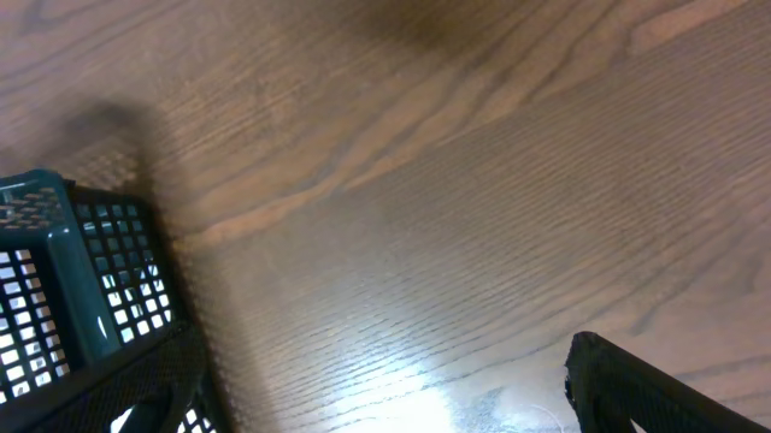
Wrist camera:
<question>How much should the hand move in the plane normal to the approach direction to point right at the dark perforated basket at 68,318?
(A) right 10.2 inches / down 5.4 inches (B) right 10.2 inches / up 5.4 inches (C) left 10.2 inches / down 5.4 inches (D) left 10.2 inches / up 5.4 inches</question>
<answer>(C)</answer>
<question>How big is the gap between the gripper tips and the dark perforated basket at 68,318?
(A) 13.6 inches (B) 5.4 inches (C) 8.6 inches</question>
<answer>(A)</answer>
